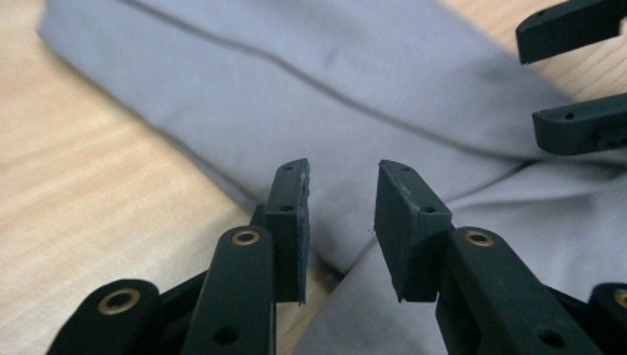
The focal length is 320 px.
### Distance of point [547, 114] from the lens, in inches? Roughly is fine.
about 5 inches

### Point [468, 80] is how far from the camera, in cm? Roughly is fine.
about 19 centimetres

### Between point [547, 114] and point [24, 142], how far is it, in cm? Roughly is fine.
about 22 centimetres

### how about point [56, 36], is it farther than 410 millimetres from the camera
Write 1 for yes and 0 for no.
0

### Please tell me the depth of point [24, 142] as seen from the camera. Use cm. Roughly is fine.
about 14 centimetres

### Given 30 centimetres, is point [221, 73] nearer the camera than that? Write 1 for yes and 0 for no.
1

